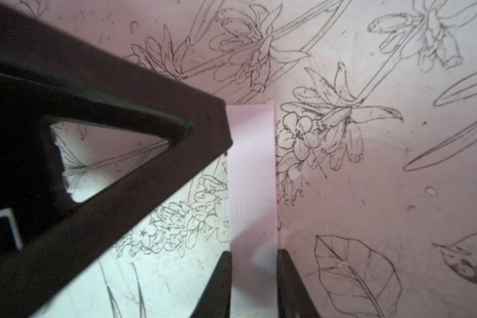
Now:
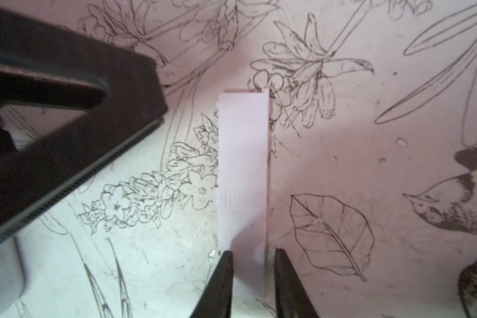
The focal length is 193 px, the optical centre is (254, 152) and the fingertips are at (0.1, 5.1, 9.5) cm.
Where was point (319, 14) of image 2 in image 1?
[349, 63]
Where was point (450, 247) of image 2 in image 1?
out of view
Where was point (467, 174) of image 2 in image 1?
out of view
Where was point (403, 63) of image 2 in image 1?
[432, 113]
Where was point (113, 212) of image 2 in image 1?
[139, 238]
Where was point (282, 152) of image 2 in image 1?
[309, 192]
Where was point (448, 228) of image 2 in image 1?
out of view
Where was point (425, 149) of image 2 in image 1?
[456, 199]
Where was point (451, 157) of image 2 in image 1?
out of view
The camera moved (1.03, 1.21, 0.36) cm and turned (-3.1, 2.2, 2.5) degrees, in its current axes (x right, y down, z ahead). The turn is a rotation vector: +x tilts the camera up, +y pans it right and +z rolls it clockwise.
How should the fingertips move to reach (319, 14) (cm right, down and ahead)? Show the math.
Same point in image 1: (349, 63)
Lens distortion: small, but non-square pixels can throw off triangulation
Depth ~ 8.7 cm
Right of the camera ~ 2.9 cm
Down from the camera ~ -5.8 cm
From the fingertips = (right, down, depth) - fingertips = (2.9, -5.8, 8.7) - (0.1, 5.1, 9.5) = (2.8, -10.9, -0.8) cm
If I closed now, would that point be between the fingertips? no
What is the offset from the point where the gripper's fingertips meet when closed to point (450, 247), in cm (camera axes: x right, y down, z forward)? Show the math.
Same point in image 1: out of view, so can't triangulate
Depth ~ 8.6 cm
Right of the camera ~ 8.8 cm
Down from the camera ~ 3.9 cm
From the fingertips = (right, down, depth) - fingertips = (8.8, 3.9, 8.6) - (0.1, 5.1, 9.5) = (8.7, -1.2, -0.9) cm
If I closed now, would that point be between the fingertips? no
